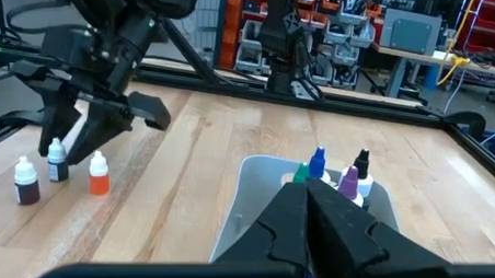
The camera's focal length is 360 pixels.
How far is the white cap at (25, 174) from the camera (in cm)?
34.7
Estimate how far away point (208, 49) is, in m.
2.66
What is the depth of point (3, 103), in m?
2.30
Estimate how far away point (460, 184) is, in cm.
53.7
